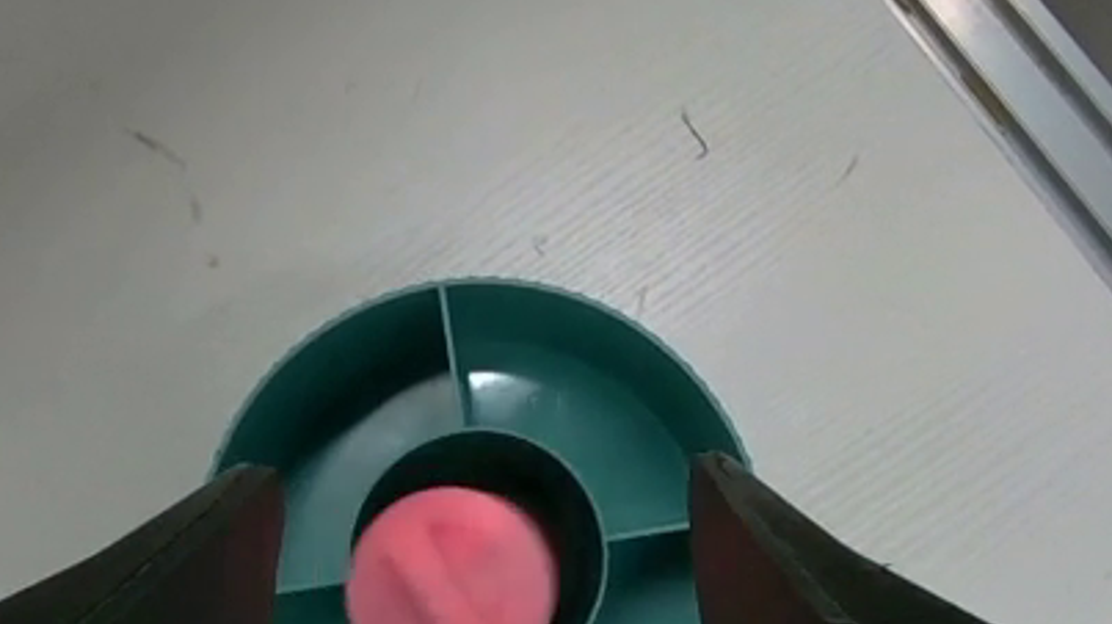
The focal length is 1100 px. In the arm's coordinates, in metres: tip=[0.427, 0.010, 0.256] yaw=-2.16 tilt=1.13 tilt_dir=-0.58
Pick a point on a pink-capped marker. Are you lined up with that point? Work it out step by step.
Pink-capped marker: at (451, 592)
Spot straight below the gripper: (507, 534)
Gap right in the image ≈ -0.012 m
Gap up in the image ≈ -0.011 m
Image right, in the arm's axes = (cos(yaw), sin(yaw)) = (cos(-2.16), sin(-2.16)) = (-0.556, -0.831)
Image up, in the arm's axes = (-sin(yaw), cos(yaw)) = (0.831, -0.556)
Move = gap right × image right + gap up × image up = -0.012 × (-0.556, -0.831) + (-0.011) × (0.831, -0.556) = (-0.002, 0.016) m
New position = tip + move = (0.427, 0.010) + (-0.002, 0.016) = (0.425, 0.026) m
Length of the move = √((-0.002)² + 0.016²) = 0.016 m
Lined up (within 0.02 m)? 0.016 < 0.02, so yes
